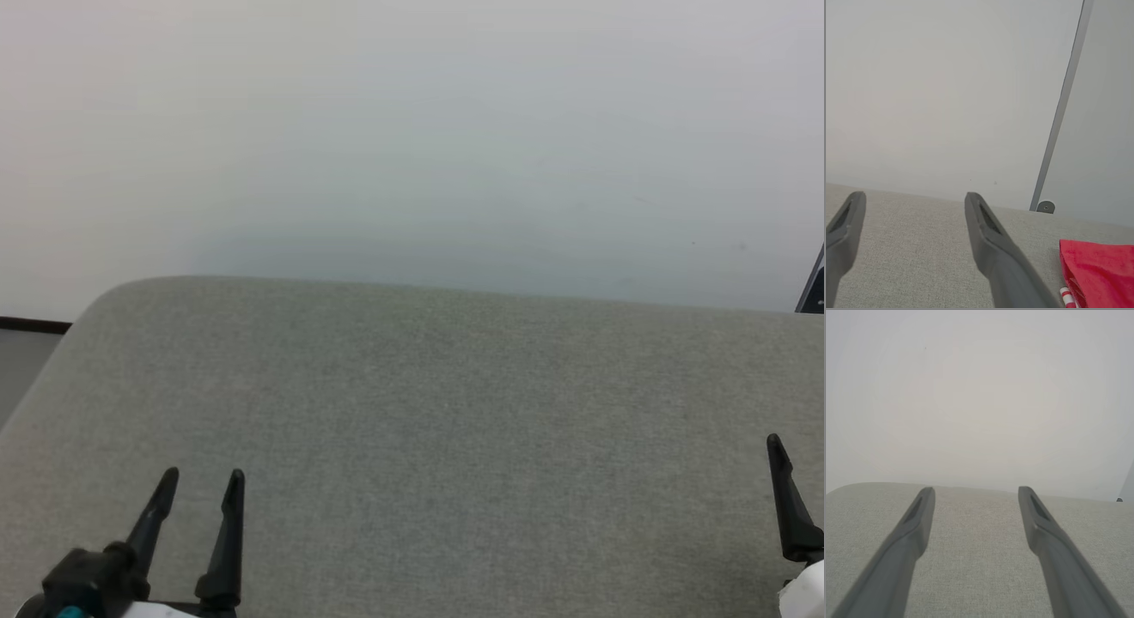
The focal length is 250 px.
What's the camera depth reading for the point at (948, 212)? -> 16.0 inches.
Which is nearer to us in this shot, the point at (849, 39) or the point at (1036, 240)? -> The point at (1036, 240).
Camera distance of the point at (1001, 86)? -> 23.4 inches.
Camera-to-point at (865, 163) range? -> 23.7 inches.
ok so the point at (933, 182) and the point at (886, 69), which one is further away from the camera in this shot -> The point at (933, 182).
